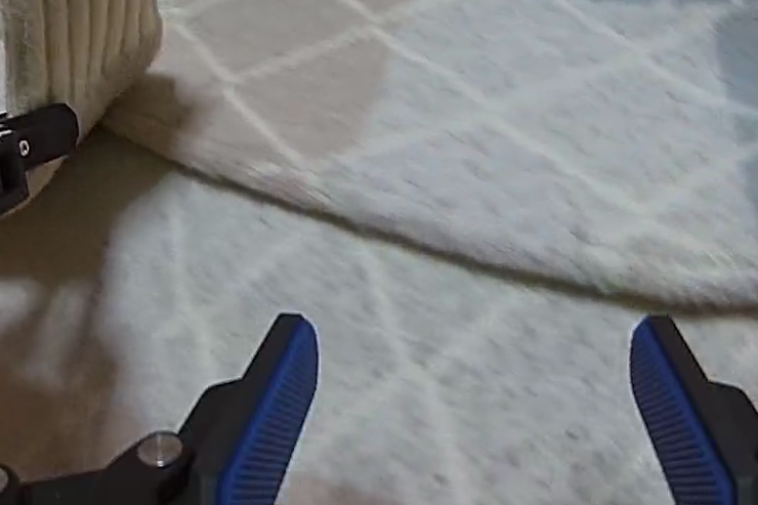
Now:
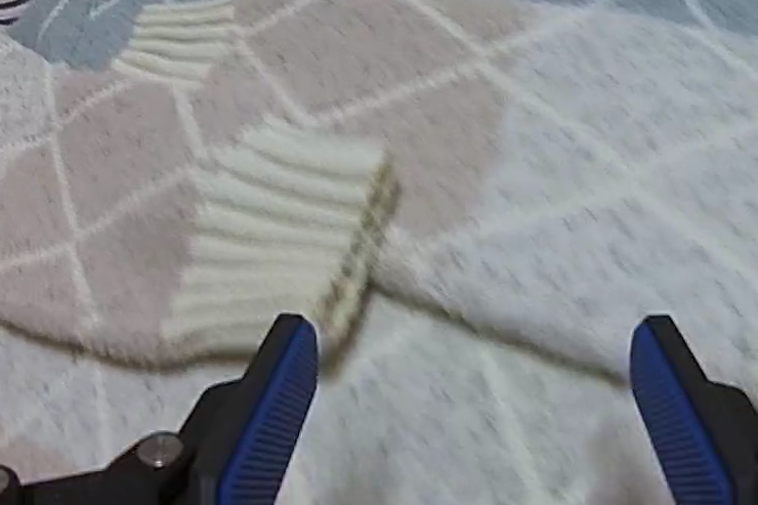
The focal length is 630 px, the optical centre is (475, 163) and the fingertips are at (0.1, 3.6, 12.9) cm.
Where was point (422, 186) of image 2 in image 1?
[318, 121]
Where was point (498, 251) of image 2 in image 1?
[375, 164]
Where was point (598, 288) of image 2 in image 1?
[456, 189]
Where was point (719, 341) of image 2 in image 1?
[557, 228]
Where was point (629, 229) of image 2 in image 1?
[485, 148]
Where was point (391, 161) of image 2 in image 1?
[295, 105]
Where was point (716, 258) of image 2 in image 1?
[560, 168]
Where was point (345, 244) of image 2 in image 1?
[253, 168]
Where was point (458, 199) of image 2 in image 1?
[346, 129]
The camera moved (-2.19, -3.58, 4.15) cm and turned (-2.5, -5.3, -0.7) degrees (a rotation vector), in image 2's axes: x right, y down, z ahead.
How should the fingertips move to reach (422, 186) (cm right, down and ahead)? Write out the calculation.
Same point in image 1: (318, 121)
Lens distortion: small
With the camera's turn undone = (318, 121) rotated by (2.5, 5.3, 0.7) degrees = (379, 93)
Disparity in y = 93 - 186 = -93 px
Pixels from centre = 93 - 163 = -70 px
Depth = (focal length * move down - pixels from centre * move ahead) / disparity = (630 * (-3.58) - (-70) * 4.15) / (-93) = (-2255.4 - (-290.5)) / (-93) = -1964.9 / (-93) = 21.1 cm
Right of the camera = (x - centre x) * depth / focal length = (422 - 475) * 21.1 / 630 = -1.8 cm
Down from the camera = (y - centre y) * depth / focal length = (186 - 163) * 21.1 / 630 = 0.8 cm
From the fingertips = (right, down, depth) - fingertips = (-1.8, 0.8, 21.1) - (0.1, 3.6, 12.9) = (-1.9, -2.8, 8.2) cm
Between the fingers? no
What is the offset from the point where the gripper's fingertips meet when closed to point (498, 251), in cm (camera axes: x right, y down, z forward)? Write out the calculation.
Same point in image 1: (375, 164)
Lens distortion: small
With the camera's turn undone = (375, 164) rotated by (2.5, 5.3, 0.7) degrees = (434, 136)
Disparity in y = 136 - 251 = -115 px
Pixels from centre = 136 - 163 = -27 px
Depth = (focal length * move down - pixels from centre * move ahead) / disparity = (630 * (-3.58) - (-27) * 4.15) / (-115) = (-2255.4 - (-112.05)) / (-115) = -2143.35 / (-115) = 18.6 cm
Right of the camera = (x - centre x) * depth / focal length = (498 - 475) * 18.6 / 630 = 0.7 cm
Down from the camera = (y - centre y) * depth / focal length = (251 - 163) * 18.6 / 630 = 2.6 cm
From the fingertips = (right, down, depth) - fingertips = (0.7, 2.6, 18.6) - (0.1, 3.6, 12.9) = (0.6, -1.0, 5.7) cm
Between the fingers? no
